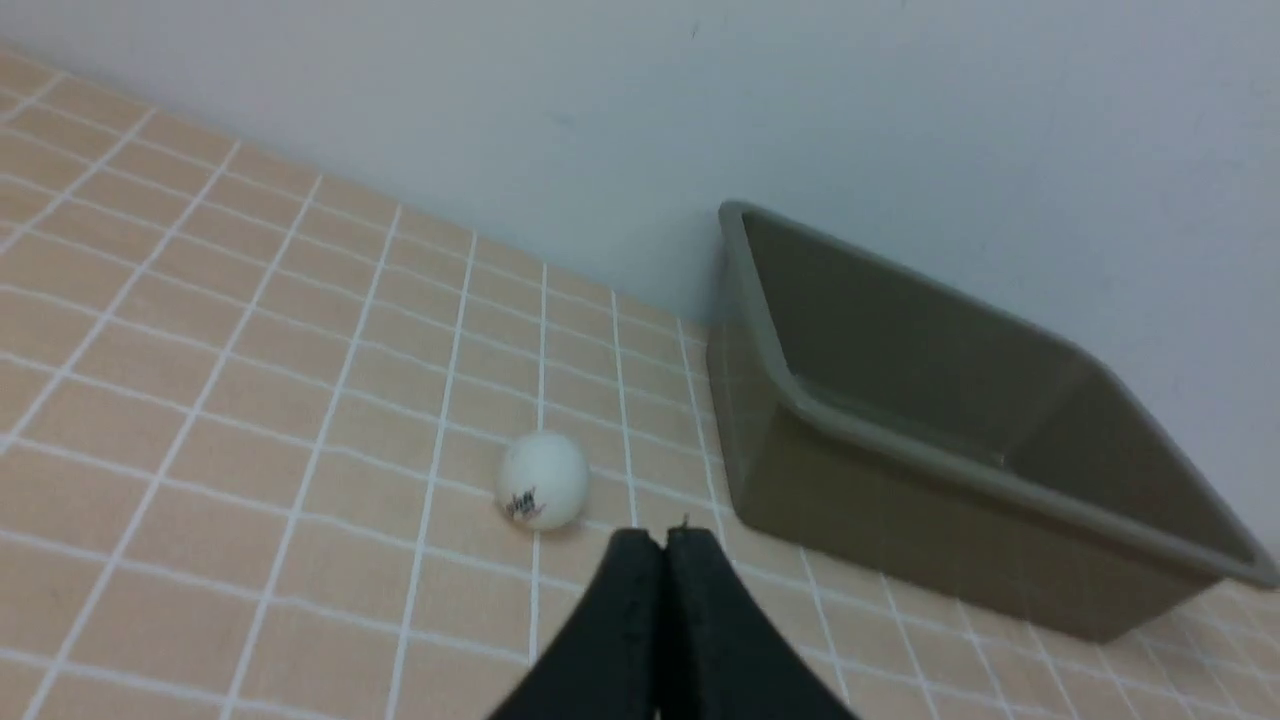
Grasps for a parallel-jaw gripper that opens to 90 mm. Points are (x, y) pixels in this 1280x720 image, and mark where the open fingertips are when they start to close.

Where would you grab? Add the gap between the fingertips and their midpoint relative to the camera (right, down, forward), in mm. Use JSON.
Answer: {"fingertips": [[468, 469], [594, 534]], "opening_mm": 61, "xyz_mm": [-49, 56, 388]}

